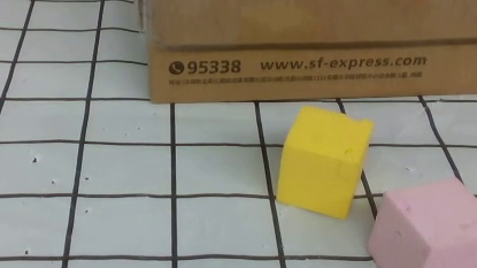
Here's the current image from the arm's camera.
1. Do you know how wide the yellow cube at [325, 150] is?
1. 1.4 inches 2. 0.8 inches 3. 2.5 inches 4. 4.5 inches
1
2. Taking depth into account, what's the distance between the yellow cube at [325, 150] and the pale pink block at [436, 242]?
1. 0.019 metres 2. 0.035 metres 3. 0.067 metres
3
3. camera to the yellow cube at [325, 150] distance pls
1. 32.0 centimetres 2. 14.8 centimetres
1
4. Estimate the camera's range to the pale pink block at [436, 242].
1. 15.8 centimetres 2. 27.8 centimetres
2
